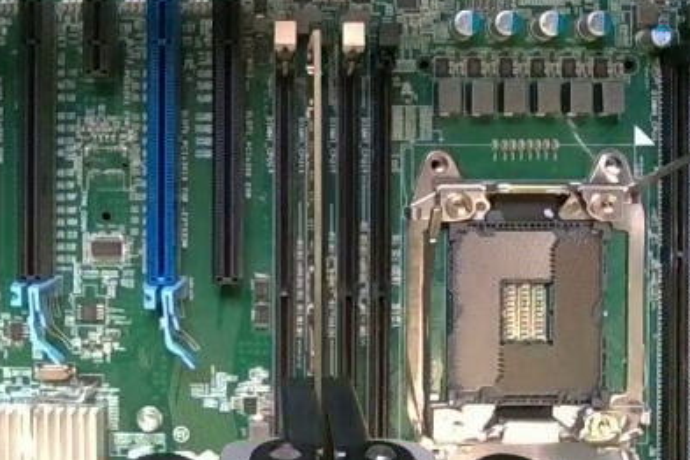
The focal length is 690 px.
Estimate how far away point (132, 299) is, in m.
0.224
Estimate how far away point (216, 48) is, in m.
0.219
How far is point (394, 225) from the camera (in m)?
0.222
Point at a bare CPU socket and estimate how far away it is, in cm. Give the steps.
Location: (527, 311)
Opposite edges: (524, 403), (528, 224)
Size in pixels = √((528 − 524)² + (403 − 224)²) = 179 px
Real size ≈ 5.7 cm
Depth = focal length × real size / size in pixels = 690 × 5.7 / 179 = 22.0 cm
